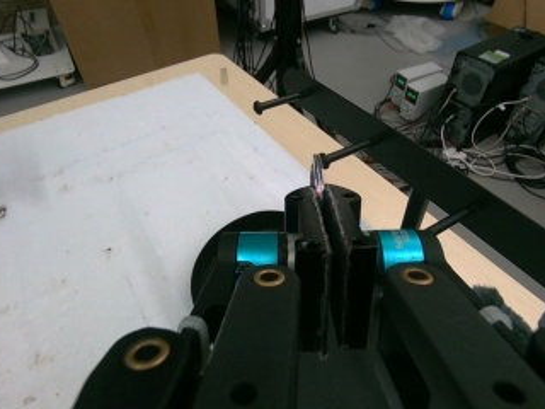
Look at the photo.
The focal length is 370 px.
**Roughly how far is the surface at column 305, row 387 from the surface at column 21, row 63 in the actual scene (feet)? A rough figure will do. Leave out the unit.**
8

**How far from the surface at column 544, row 144 is the surface at column 4, row 50 (feet)? A rough figure will do. Leave out the unit.**
9

**Tell me: the surface at column 305, row 387 or the surface at column 28, row 99, which is nearer the camera?**
surface at column 305, row 387

**How far into the scene is the surface at column 544, row 144, counting from the camera (feet)? A rough figure will do. Leave out the unit.**
5

